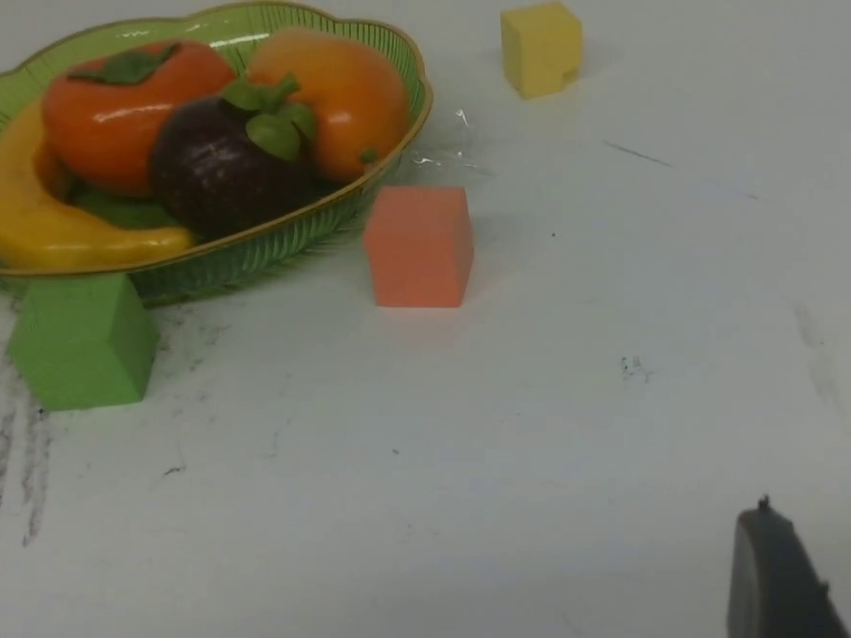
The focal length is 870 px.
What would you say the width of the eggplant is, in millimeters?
approximately 75 mm

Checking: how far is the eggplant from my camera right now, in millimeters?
approximately 364 mm

